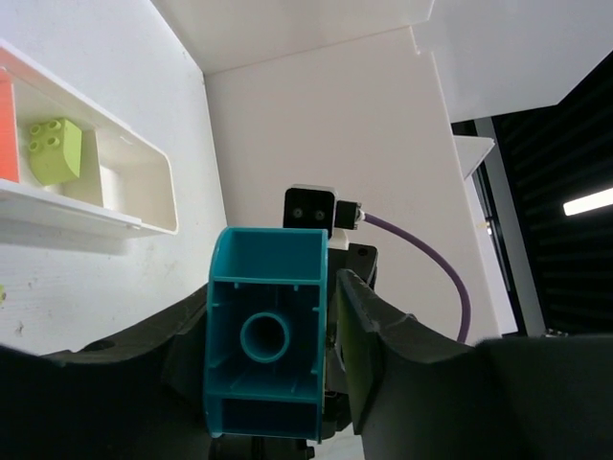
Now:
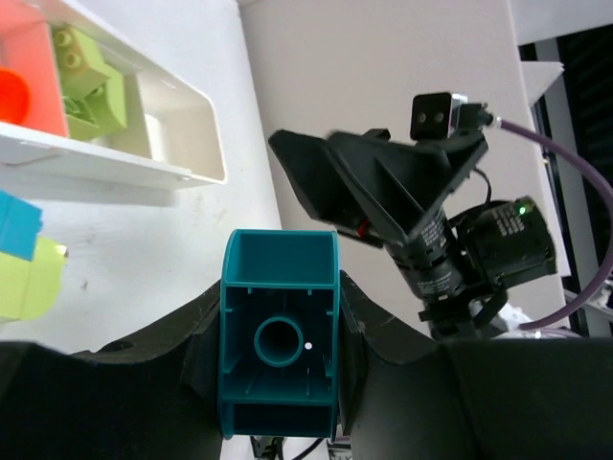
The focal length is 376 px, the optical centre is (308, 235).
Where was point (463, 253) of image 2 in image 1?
moved
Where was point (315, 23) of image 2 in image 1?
[273, 94]
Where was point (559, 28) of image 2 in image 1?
[488, 110]
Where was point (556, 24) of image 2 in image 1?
[485, 106]
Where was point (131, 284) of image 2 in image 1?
[71, 329]
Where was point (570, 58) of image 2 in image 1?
[504, 135]
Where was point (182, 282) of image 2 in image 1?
hidden
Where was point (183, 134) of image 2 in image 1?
[137, 187]
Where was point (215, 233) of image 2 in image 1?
[165, 283]
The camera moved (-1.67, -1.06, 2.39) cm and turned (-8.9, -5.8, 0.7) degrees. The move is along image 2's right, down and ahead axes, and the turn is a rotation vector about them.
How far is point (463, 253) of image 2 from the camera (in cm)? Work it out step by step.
In image 1: it moved, so can't triangulate
Depth ≈ 31.7 cm
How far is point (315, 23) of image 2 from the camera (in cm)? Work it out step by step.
In image 1: (273, 94)
Lens distortion: small
Corrected for the turn = (273, 94) rotated by (8.9, 5.8, -0.7) degrees = (308, 24)
Shift in x = 308 − 315 = -7 px, too small to triangulate
Depth ≈ 81.4 cm
